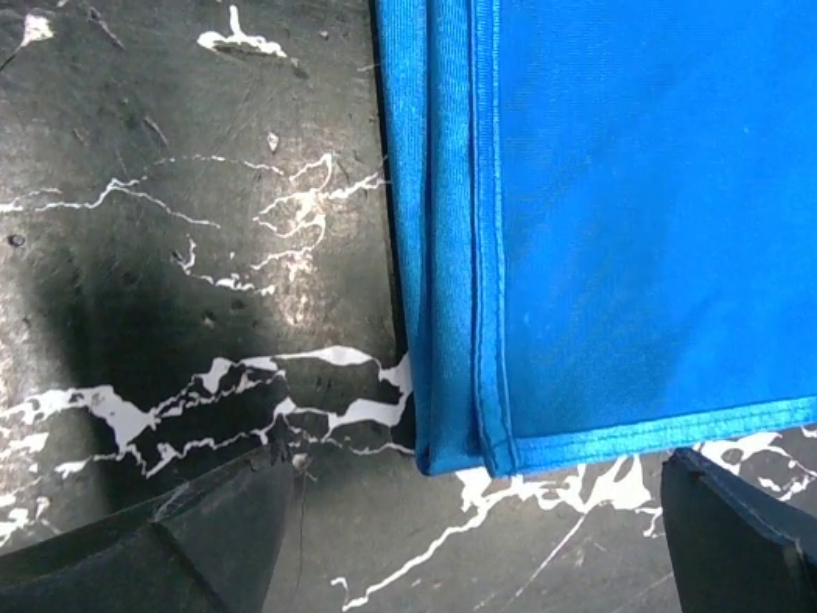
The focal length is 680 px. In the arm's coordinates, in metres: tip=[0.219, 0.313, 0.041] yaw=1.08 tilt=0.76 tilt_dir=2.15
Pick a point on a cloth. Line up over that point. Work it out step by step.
Cloth: at (741, 206)
Going straight down, the gripper lands at: (444, 438)
Error right in the image ≈ 0.092 m
Error up in the image ≈ 0.056 m
Image right, in the arm's axes = (cos(yaw), sin(yaw)) = (cos(1.08), sin(1.08)) = (0.471, 0.882)
Image up, in the arm's axes = (-sin(yaw), cos(yaw)) = (-0.882, 0.471)
Move = error right × image right + error up × image up = 0.092 × (0.471, 0.882) + 0.056 × (-0.882, 0.471) = (-0.006, 0.108) m
Goal = tip + move = (0.219, 0.313) + (-0.006, 0.108) = (0.213, 0.421) m
Distance to move = √((-0.006)² + 0.108²) = 0.108 m
Lined up before moving (within 0.02 m)? 0.108 ≥ 0.02, so no
